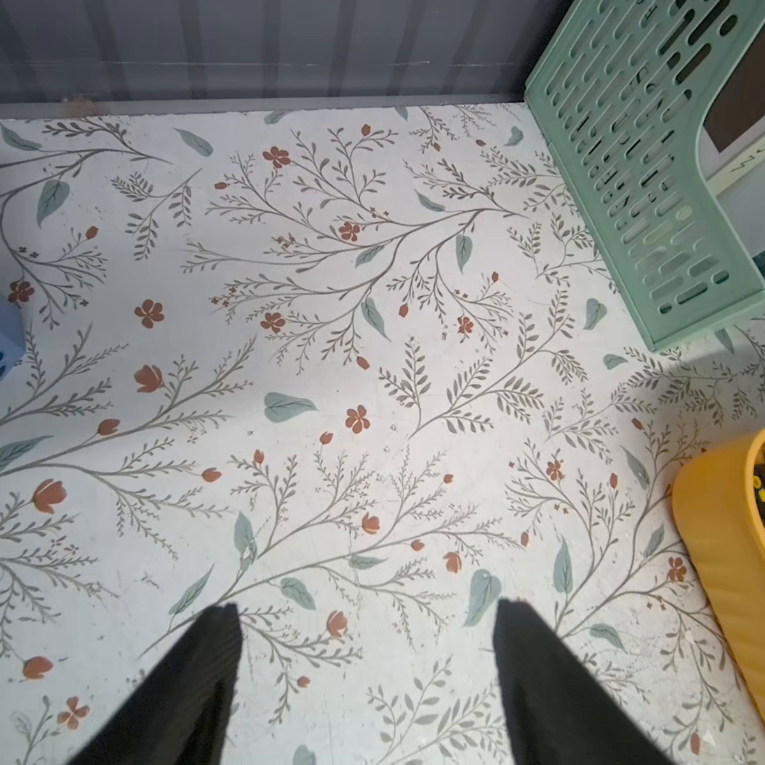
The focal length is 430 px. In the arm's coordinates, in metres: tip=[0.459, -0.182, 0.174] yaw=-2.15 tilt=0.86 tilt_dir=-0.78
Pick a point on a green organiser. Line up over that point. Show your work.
Green organiser: pixel (636, 65)
Going straight down, the gripper lands at: (298, 587)
Gap right in the image: about 0.210 m
Gap up in the image: about 0.311 m
Image right, in the arm's axes = (cos(yaw), sin(yaw)) = (cos(-2.15), sin(-2.15)) = (-0.547, -0.837)
Image up, in the arm's axes = (-sin(yaw), cos(yaw)) = (0.837, -0.547)
Move = gap right * image right + gap up * image up = 0.210 * (-0.547, -0.837) + 0.311 * (0.837, -0.547) = (0.145, -0.346) m
Target = tip + move = (0.459, -0.182) + (0.145, -0.346) = (0.604, -0.528) m
Distance to move = sqrt(0.145^2 + (-0.346)^2) = 0.375 m
Lined up already (within 0.02 m)? 0.375 >= 0.02, so no
